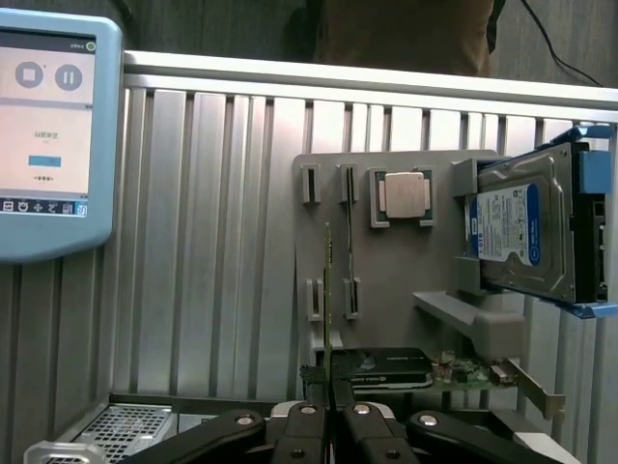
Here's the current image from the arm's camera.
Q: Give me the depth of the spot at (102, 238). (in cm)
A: In this image, the depth of the spot at (102, 238) is roughly 34.7 centimeters.
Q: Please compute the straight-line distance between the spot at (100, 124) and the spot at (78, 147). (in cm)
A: Between the spot at (100, 124) and the spot at (78, 147), the distance is 2.9 centimeters.
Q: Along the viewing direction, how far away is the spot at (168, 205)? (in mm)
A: Along the camera's viewing axis, the spot at (168, 205) is 377 millimeters out.
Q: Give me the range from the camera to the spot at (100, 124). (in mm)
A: The distance between the lens and the spot at (100, 124) is 346 millimeters.
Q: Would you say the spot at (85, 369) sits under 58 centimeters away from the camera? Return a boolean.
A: True
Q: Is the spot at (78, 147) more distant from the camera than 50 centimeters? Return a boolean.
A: False
